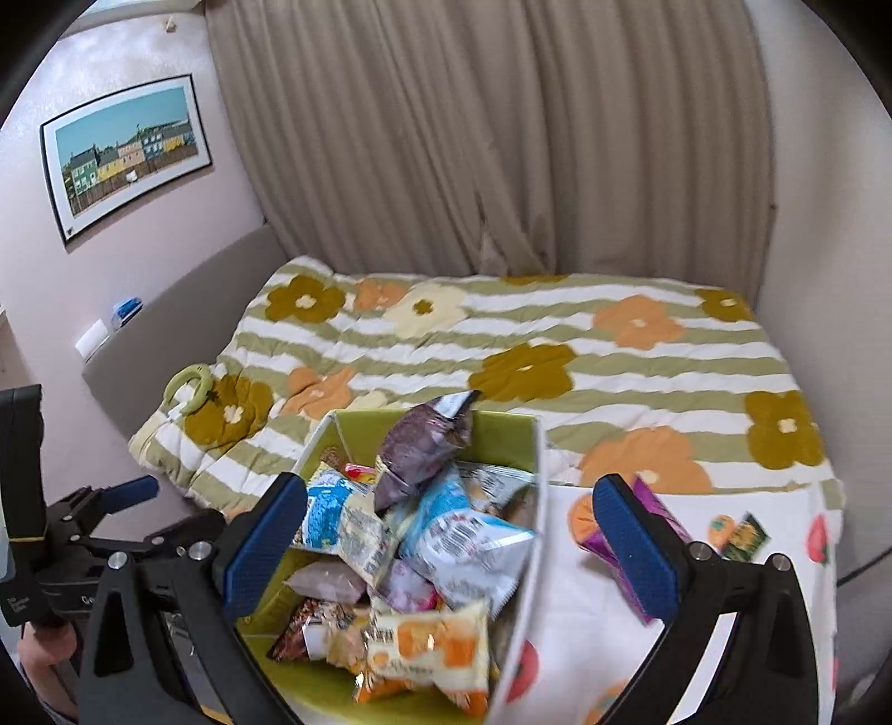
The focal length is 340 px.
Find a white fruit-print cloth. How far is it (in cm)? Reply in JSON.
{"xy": [585, 614], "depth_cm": 28.1}
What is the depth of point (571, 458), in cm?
63.8
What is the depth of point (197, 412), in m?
0.794
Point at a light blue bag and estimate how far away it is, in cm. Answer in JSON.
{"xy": [463, 536], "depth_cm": 24.8}
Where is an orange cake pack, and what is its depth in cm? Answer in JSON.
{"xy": [429, 647], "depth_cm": 19.8}
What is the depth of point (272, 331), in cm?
106.1
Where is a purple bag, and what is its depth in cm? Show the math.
Location: (423, 441)
Endpoints: (398, 421), (443, 468)
Span in the image = √((443 - 398)² + (468 - 421)²) = 65 px
Actual span ≈ 6.3 cm
Depth = focal length × actual span / span in the image = 340 × 6.3 / 65 = 33.0 cm
